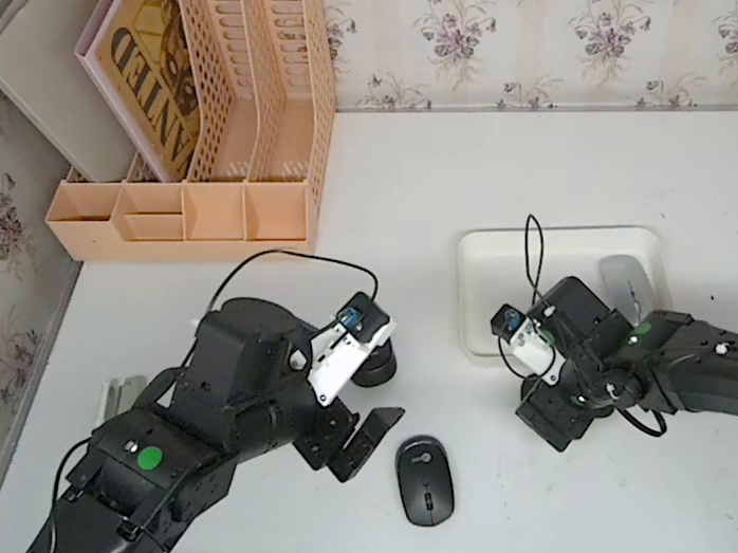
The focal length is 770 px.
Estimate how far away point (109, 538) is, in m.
0.467
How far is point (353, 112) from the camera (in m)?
1.257
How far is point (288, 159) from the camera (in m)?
1.169
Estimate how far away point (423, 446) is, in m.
0.855
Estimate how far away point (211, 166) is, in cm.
112.4
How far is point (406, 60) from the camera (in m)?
1.205
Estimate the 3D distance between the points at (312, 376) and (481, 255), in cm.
42.7
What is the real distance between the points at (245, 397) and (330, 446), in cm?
11.6
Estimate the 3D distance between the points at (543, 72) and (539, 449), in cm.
61.9
